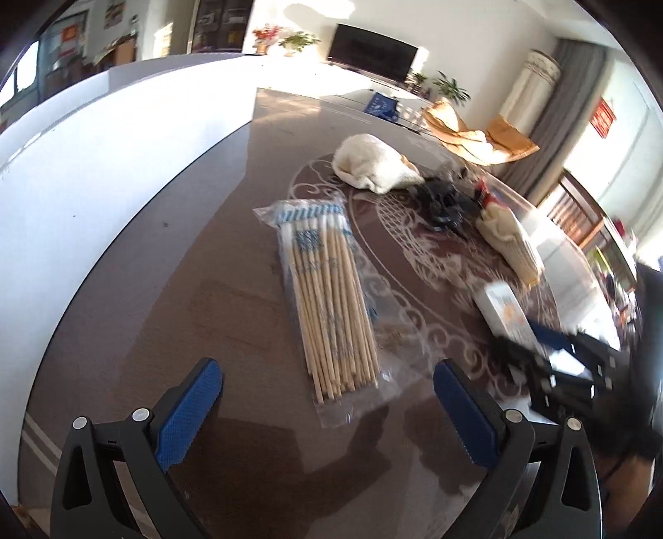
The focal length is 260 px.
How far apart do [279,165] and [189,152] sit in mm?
85

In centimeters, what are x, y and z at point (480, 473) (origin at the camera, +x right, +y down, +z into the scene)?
(9.3, 11.1, 10.2)

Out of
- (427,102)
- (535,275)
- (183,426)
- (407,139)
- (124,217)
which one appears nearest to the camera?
(183,426)

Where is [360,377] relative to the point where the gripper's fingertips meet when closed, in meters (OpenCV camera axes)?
(0.018, 0.010, -0.007)

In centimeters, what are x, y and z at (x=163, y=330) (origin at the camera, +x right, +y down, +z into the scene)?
(-8.2, 2.1, 10.9)

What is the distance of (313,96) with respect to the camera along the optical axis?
81.99 inches

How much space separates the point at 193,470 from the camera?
7.8 cm

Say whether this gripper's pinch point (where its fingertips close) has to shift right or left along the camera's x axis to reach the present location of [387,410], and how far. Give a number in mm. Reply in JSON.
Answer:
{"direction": "right", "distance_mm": 32}

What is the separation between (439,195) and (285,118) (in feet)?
0.774

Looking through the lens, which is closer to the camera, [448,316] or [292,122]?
[448,316]

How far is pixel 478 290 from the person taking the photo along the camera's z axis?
189 mm

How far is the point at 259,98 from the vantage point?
0.339 metres

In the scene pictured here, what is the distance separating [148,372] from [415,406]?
137mm

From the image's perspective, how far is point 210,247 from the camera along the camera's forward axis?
145mm

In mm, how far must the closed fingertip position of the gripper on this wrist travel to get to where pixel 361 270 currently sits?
63

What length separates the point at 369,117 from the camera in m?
0.401

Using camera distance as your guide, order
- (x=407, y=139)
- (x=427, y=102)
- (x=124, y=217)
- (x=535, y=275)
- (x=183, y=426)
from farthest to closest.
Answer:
(x=427, y=102)
(x=407, y=139)
(x=535, y=275)
(x=124, y=217)
(x=183, y=426)

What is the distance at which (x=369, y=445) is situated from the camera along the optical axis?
0.342 ft

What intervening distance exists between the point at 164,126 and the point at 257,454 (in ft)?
0.678

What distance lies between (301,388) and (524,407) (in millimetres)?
171

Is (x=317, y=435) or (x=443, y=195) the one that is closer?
(x=317, y=435)

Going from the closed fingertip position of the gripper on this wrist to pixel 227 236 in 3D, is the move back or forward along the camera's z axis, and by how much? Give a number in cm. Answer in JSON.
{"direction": "forward", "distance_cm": 2.3}

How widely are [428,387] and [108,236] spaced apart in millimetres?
217

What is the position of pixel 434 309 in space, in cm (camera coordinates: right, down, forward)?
(7.4, 1.5, 16.3)

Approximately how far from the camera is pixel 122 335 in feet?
0.327

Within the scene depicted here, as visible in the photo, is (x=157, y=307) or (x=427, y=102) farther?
(x=427, y=102)

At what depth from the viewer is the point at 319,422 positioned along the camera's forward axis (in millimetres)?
106
